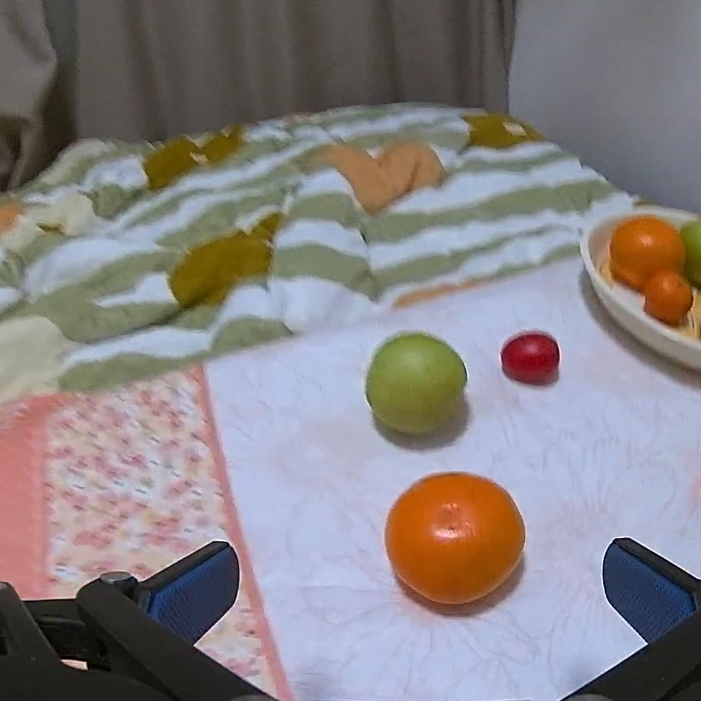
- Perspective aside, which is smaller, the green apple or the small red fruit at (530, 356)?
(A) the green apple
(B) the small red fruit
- B
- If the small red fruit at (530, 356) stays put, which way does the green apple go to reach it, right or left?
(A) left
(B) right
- B
